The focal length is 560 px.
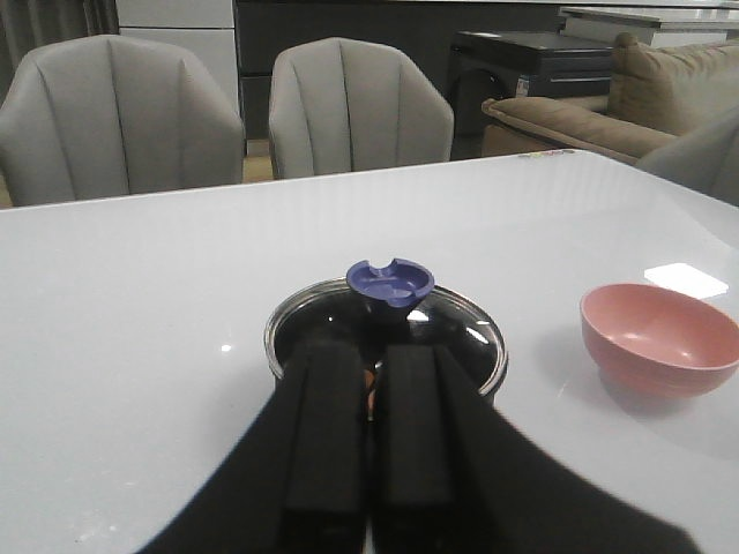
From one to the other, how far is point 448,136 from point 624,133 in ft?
1.647

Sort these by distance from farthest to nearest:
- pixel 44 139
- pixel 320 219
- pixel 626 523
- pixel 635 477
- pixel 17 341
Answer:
pixel 44 139 → pixel 320 219 → pixel 17 341 → pixel 635 477 → pixel 626 523

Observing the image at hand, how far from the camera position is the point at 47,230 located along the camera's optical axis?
2.424ft

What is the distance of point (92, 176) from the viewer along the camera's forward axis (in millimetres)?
1183

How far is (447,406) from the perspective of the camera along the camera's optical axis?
0.292 feet

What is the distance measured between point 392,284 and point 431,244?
0.365 meters

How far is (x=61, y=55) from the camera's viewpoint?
3.729 feet

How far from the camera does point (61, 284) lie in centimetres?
61.9

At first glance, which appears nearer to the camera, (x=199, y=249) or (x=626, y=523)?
(x=626, y=523)

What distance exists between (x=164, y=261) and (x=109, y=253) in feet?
0.238

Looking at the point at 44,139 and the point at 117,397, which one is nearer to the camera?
the point at 117,397

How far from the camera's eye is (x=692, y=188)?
41.77 inches

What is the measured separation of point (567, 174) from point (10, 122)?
1016 mm

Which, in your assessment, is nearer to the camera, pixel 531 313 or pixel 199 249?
pixel 531 313

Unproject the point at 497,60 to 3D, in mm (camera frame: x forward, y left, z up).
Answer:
(2017, -449, 676)

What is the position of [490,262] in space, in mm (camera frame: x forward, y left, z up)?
(705, -149, -14)

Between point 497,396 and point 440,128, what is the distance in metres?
0.973

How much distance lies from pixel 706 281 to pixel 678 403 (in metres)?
0.264

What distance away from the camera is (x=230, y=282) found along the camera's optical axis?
63.8 cm

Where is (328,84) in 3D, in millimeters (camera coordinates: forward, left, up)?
(1335, 99, 392)

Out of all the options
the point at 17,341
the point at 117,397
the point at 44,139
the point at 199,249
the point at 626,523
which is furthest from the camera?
the point at 44,139

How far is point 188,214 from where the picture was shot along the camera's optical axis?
80.7cm

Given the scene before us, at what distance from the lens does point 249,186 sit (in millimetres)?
915
